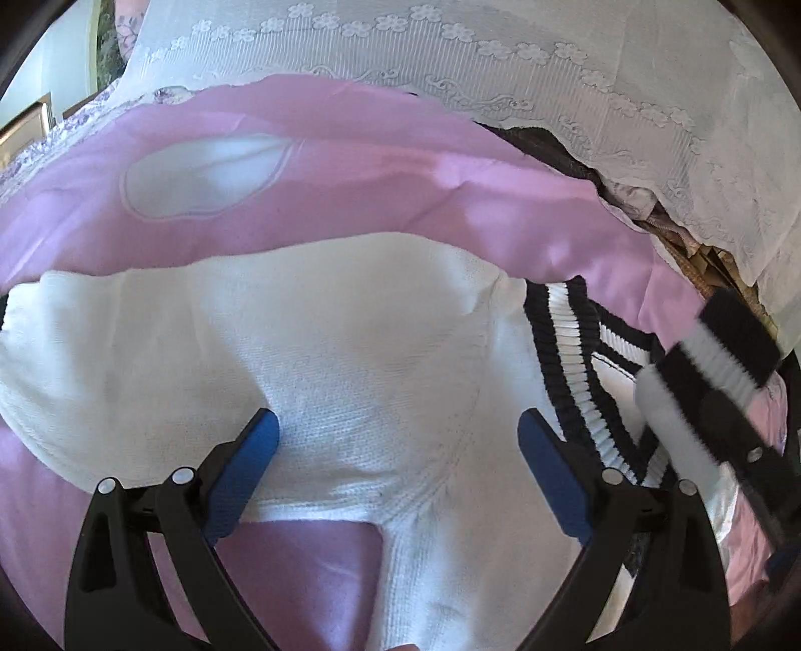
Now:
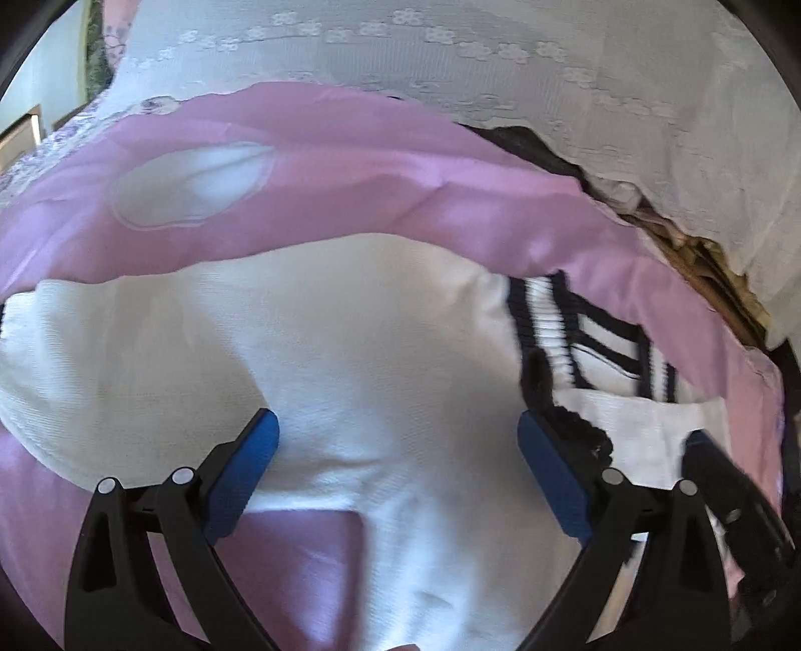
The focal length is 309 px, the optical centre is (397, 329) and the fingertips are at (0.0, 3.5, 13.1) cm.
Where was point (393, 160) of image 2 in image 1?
[411, 158]
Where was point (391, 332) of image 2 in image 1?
[408, 336]
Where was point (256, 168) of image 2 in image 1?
[271, 160]
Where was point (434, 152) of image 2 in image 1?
[452, 151]
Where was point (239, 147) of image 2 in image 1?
[254, 139]
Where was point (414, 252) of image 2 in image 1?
[432, 253]
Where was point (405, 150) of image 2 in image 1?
[423, 148]
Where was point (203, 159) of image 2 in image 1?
[216, 150]
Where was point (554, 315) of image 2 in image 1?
[570, 322]
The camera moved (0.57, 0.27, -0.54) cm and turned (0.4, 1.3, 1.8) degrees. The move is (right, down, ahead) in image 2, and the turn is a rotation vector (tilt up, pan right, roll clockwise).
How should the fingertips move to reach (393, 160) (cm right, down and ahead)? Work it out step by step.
In image 1: (411, 158)
Lens distortion: too large to triangulate
Depth by eye ≈ 23.7 cm
Right of the camera ≈ -0.4 cm
Down from the camera ≈ -14.5 cm
Offset = (right, down, depth) − fingertips = (-0.4, -14.5, 23.7) − (0.0, 3.5, 13.1) = (-0.4, -18.0, 10.6) cm
Is that point where the fingertips would close? no
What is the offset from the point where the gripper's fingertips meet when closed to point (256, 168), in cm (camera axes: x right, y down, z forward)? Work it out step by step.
In image 1: (271, 160)
Lens distortion: too large to triangulate
Depth by eye ≈ 20.0 cm
Right of the camera ≈ -11.1 cm
Down from the camera ≈ -12.7 cm
Offset = (right, down, depth) − fingertips = (-11.1, -12.7, 20.0) − (0.0, 3.5, 13.1) = (-11.1, -16.2, 6.9) cm
Is that point where the fingertips would close? no
